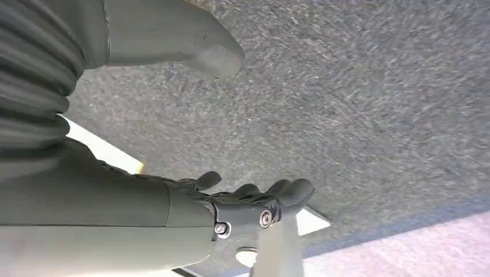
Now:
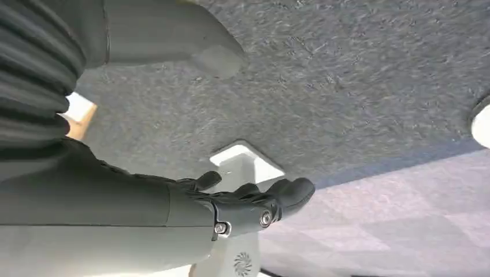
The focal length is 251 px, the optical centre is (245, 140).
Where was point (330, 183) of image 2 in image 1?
[384, 233]
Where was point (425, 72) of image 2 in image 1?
[476, 107]
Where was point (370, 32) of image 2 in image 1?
[403, 74]
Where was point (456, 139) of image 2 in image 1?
out of view
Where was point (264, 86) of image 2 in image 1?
[299, 136]
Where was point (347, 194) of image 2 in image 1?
[407, 246]
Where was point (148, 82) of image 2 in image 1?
[188, 141]
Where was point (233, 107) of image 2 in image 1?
[269, 159]
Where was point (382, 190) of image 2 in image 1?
[451, 241]
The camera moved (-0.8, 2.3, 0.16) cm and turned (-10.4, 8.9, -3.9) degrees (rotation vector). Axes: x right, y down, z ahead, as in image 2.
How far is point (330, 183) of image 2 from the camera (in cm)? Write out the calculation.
In image 1: (384, 233)
Lens distortion: small
Without the rotation = (384, 233) rotated by (10.4, -8.9, 3.9) degrees = (327, 186)
Parallax in x = 327 - 330 = -3 px, too small to triangulate
Estimated depth: about 121.7 cm
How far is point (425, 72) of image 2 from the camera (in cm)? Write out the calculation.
In image 1: (476, 107)
Lens distortion: small
Without the rotation = (476, 107) rotated by (10.4, -8.9, 3.9) degrees = (421, 79)
Parallax in y = 79 - 72 = 7 px, too small to triangulate
Estimated depth: about 71.3 cm
